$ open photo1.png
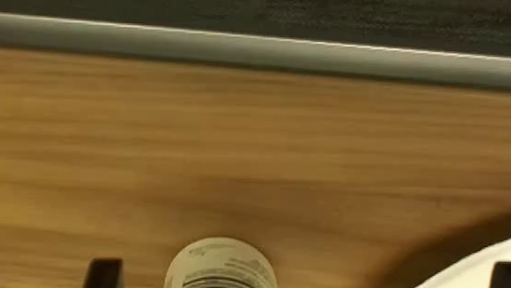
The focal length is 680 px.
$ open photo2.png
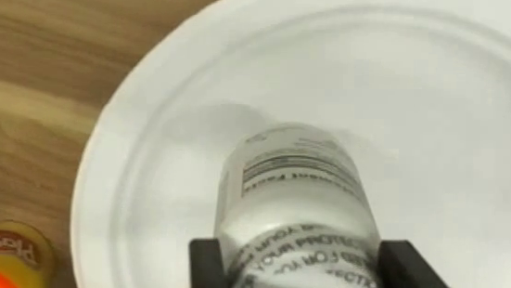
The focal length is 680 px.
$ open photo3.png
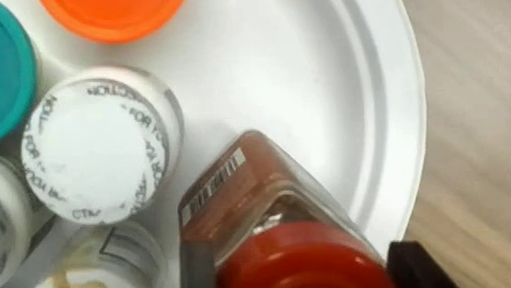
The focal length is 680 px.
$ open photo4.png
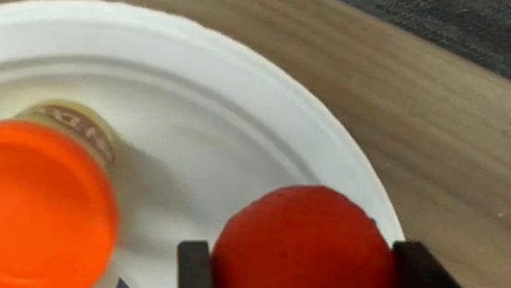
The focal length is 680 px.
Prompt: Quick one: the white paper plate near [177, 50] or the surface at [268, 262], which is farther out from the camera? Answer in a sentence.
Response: Of the two, the surface at [268, 262] and the white paper plate near [177, 50], the farther is the white paper plate near [177, 50].

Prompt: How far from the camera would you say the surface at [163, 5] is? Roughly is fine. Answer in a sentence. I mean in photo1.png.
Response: Judging by eye, the surface at [163, 5] is 1321 millimetres from the camera.

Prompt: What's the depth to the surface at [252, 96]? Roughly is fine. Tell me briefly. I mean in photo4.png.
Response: The surface at [252, 96] is at a depth of 196 millimetres.

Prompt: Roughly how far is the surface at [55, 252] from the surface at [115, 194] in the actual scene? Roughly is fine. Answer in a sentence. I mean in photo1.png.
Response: The real-world distance between the surface at [55, 252] and the surface at [115, 194] is approximately 39 millimetres.

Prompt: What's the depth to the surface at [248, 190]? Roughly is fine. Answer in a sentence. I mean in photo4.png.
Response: From the lens, the surface at [248, 190] is about 219 millimetres away.

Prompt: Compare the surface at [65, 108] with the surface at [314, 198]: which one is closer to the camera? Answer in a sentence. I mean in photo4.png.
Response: Comparing the surface at [65, 108] with the surface at [314, 198], the nearer to the camera is the surface at [314, 198].

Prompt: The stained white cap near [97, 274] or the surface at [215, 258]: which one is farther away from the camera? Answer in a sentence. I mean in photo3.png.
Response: Of the stained white cap near [97, 274] and the surface at [215, 258], the one farther from the camera is the stained white cap near [97, 274].

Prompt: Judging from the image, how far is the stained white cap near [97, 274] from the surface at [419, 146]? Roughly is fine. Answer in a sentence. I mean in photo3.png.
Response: In the real scene, the stained white cap near [97, 274] and the surface at [419, 146] are separated by 128 millimetres, point to point.

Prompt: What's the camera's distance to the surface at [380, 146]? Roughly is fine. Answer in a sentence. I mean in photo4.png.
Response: The distance between the lens and the surface at [380, 146] is 224 millimetres.

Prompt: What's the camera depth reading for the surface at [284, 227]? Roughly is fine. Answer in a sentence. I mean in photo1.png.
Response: From the lens, the surface at [284, 227] is about 273 millimetres away.

